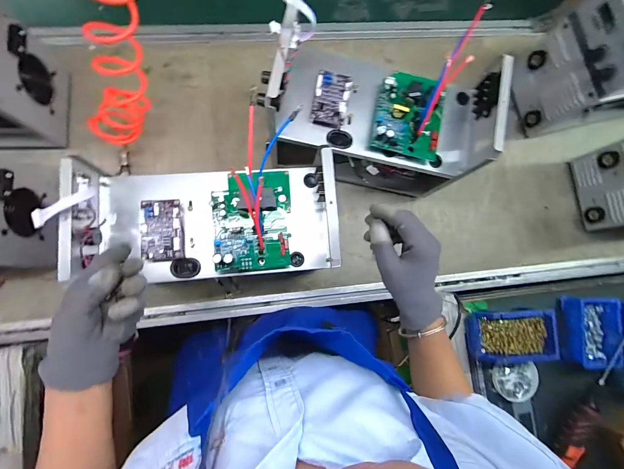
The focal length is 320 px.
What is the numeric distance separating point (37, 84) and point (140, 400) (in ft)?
3.13

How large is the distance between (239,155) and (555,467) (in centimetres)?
69.5

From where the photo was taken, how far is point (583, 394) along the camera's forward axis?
65.4cm

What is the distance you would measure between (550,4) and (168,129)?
3.394ft

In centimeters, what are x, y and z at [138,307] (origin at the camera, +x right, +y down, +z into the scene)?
(-19.2, 8.1, 35.1)

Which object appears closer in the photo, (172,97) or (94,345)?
(94,345)

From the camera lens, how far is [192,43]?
2.479 feet

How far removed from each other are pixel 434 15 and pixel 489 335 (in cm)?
79.8

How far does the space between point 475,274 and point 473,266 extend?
2.1cm

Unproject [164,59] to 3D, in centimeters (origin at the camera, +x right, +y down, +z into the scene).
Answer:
(-34.6, -41.0, 74.3)

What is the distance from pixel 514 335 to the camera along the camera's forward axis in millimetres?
667

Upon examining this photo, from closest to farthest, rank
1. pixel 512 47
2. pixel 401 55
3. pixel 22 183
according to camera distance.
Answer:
pixel 22 183, pixel 512 47, pixel 401 55

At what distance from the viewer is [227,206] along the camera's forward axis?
51.4cm

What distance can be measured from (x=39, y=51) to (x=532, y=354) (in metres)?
1.16

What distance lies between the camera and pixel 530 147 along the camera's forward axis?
781mm

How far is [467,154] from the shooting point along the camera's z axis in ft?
1.92

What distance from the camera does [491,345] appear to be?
0.66 meters

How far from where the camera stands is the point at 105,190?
523mm

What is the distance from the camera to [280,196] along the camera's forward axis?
524 mm

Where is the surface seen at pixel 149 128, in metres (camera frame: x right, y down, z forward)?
(-0.363, -0.236, 0.711)

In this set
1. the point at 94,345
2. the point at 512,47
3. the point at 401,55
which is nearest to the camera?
the point at 94,345

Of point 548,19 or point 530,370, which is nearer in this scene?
point 530,370

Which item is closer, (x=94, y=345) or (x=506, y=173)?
(x=94, y=345)
